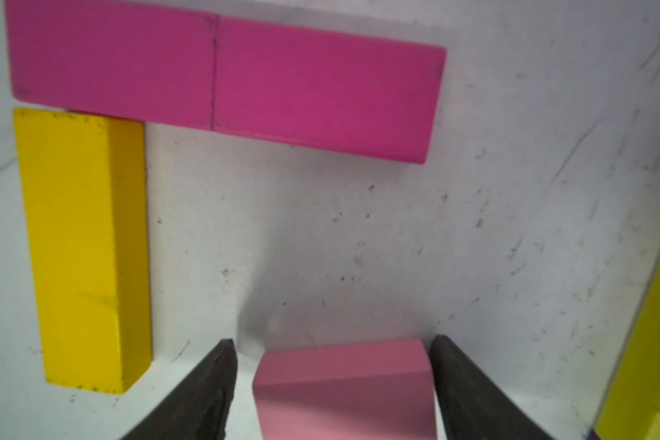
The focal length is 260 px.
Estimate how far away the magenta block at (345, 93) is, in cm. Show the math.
True size ≈ 6.1 cm
Endpoints: (216, 75), (435, 106)
Apparent size = √((435 - 216)² + (106 - 75)²) = 221 px
Depth = focal length · true size / apparent size = 260 · 6.1 / 221 = 7.2 cm
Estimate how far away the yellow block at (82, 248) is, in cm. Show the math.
True size ≈ 9.1 cm
Endpoints: (78, 114), (88, 389)
Apparent size = √((88 - 78)² + (389 - 114)²) = 275 px
Depth = focal length · true size / apparent size = 260 · 9.1 / 275 = 8.6 cm
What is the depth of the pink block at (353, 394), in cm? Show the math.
True size ≈ 5.9 cm
Endpoints: (255, 401), (432, 389)
Apparent size = √((432 - 255)² + (401 - 389)²) = 177 px
Depth = focal length · true size / apparent size = 260 · 5.9 / 177 = 8.7 cm
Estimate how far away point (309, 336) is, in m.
0.10
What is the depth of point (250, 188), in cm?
9.2
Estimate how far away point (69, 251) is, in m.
0.09
